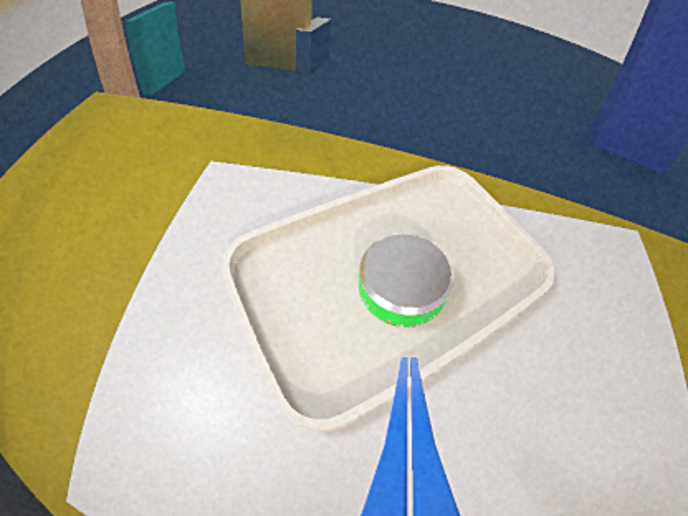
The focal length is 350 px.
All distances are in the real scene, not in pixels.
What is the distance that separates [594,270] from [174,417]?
46.7 cm

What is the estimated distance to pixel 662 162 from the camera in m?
1.48

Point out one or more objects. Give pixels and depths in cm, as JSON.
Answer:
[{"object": "can", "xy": [406, 280], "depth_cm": 29.2}, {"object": "tray", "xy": [331, 315], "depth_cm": 31.2}]

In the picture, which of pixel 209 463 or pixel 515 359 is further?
pixel 515 359

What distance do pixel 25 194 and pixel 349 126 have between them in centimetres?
144.1

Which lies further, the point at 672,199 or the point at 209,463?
the point at 672,199

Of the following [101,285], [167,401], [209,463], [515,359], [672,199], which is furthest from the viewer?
[672,199]

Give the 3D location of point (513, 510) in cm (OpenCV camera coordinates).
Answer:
(12.3, 21.1, 20.7)

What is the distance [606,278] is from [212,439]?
1.460 ft

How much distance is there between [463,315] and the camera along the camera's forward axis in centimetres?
31.0

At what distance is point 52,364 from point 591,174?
6.869ft

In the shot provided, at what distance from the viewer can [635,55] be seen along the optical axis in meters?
1.13

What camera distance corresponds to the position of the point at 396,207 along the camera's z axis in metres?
0.39

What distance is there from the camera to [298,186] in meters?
0.41

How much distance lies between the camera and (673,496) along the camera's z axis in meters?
0.17

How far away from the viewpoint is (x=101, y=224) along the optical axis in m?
0.37

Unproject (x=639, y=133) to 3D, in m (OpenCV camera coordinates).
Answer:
(1.740, -0.718, 1.426)

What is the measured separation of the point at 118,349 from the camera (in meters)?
0.29
